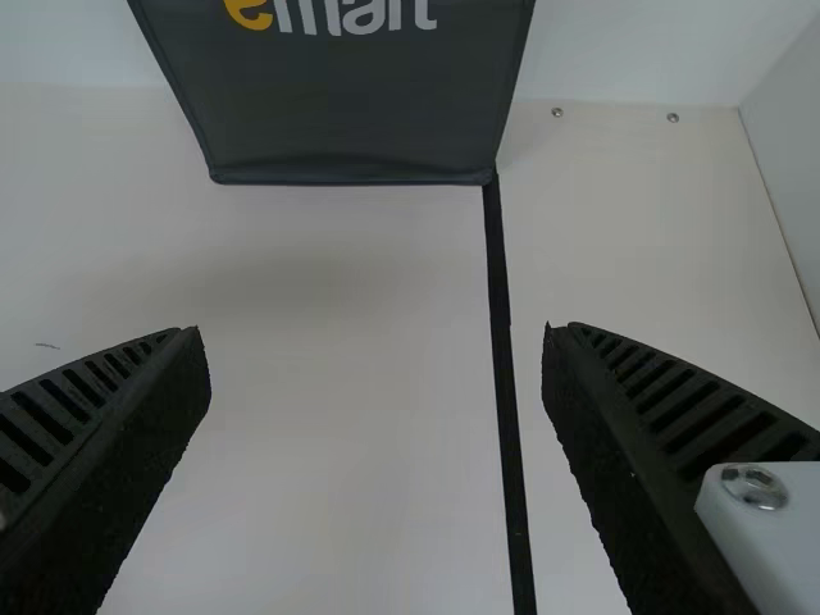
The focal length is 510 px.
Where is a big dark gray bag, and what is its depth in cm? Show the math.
Pixel: (340, 108)
Edges: (174, 92), (513, 92)
Apparent size = 513 - 174 = 339 px
Actual size ≈ 28.8 cm
Depth = focal length * actual size / apparent size = 510 * 28.8 / 339 = 43.3 cm
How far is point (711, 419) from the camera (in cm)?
7.8
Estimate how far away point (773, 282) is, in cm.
50.9
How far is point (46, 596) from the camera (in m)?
0.064
